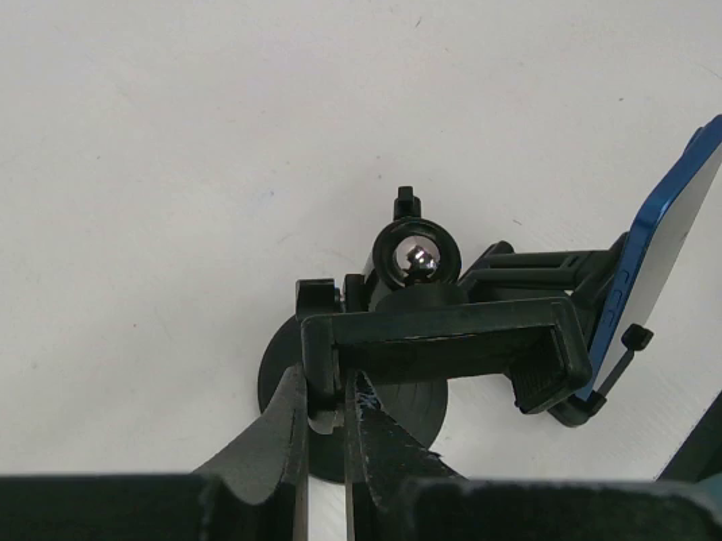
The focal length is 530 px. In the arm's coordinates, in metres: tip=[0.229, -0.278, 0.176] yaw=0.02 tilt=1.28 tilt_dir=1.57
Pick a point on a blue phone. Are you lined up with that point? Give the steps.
Blue phone: at (667, 213)
Going straight down, the gripper lands at: (330, 381)
Error right in the picture ≈ 0.115 m
Error up in the picture ≈ 0.061 m
Picture right, in the arm's axes = (cos(yaw), sin(yaw)) = (cos(0.02), sin(0.02)) = (1.000, 0.020)
Picture up, in the arm's axes = (-sin(yaw), cos(yaw)) = (-0.020, 1.000)
Move = error right · picture right + error up · picture up = 0.115 · (1.000, 0.020) + 0.061 · (-0.020, 1.000) = (0.114, 0.063) m
New position = tip + move = (0.229, -0.278) + (0.114, 0.063) = (0.343, -0.215) m
Length of the move = √(0.114² + 0.063²) = 0.130 m
Lined up (within 0.02 m)? 0.130 ≥ 0.02, so no
